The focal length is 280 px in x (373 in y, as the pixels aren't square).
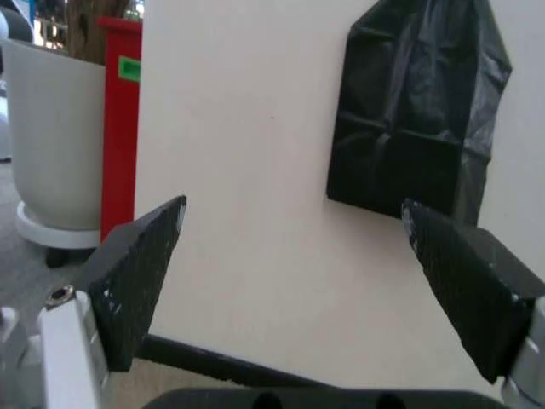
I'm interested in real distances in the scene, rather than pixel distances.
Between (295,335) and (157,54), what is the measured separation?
55.0 cm

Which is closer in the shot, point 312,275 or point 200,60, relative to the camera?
point 200,60

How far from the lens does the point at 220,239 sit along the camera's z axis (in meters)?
0.620

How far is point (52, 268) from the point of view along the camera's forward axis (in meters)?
0.879

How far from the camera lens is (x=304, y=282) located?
0.627m

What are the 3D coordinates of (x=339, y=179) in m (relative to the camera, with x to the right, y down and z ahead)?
(0.133, -0.039, 0.550)

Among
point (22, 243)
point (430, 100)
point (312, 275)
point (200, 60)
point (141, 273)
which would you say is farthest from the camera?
point (22, 243)

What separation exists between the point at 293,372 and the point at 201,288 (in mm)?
272

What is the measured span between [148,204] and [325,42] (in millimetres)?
451

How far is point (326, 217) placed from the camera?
59.3 cm

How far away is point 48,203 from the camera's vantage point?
0.831 m

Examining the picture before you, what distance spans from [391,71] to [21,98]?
947mm

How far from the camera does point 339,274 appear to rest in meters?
0.617

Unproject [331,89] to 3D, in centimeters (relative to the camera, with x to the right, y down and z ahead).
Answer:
(11.6, -17.1, 54.2)

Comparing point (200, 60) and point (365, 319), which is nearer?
point (200, 60)

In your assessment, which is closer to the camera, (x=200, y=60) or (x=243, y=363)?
(x=200, y=60)

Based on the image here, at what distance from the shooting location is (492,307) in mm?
79

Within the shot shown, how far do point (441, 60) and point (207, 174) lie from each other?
46.8 cm

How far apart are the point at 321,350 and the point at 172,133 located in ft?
1.650

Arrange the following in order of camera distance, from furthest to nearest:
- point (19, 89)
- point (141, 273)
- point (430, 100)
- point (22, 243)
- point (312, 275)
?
point (22, 243), point (19, 89), point (312, 275), point (430, 100), point (141, 273)

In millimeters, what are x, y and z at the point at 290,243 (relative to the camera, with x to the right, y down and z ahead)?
(41, 62, 610)

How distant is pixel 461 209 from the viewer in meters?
0.496

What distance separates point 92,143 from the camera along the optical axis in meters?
0.800
